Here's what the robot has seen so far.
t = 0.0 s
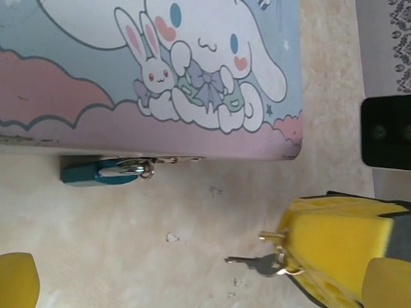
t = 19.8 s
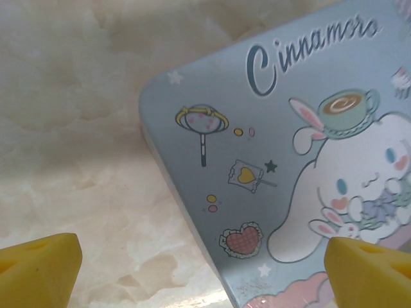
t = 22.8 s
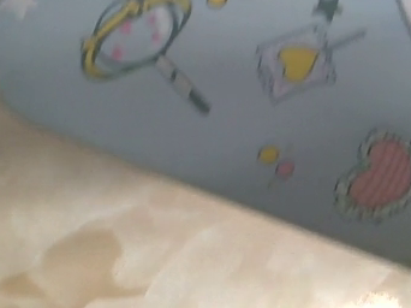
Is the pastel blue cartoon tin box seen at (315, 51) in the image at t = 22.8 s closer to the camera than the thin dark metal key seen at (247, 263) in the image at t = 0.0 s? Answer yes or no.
yes
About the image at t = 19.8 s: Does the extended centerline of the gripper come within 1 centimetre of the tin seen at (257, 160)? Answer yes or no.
no
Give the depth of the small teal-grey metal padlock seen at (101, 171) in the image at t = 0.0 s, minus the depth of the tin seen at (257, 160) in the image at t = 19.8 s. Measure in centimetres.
3.9 centimetres
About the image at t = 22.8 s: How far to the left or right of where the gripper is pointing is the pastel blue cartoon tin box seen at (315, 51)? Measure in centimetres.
1.9 centimetres right
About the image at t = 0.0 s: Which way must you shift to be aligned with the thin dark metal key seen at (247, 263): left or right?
right
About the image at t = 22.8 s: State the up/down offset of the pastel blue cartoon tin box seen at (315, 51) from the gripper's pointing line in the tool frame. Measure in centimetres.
4.2 centimetres up
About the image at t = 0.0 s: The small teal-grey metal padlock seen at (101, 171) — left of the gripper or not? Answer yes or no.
yes
